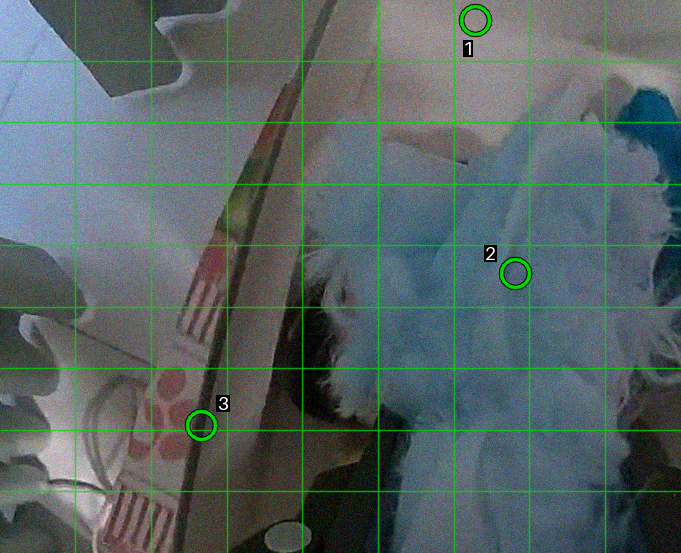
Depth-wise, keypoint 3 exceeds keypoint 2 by 6.6 centimeters.
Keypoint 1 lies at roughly 27.7 centimeters from the camera.
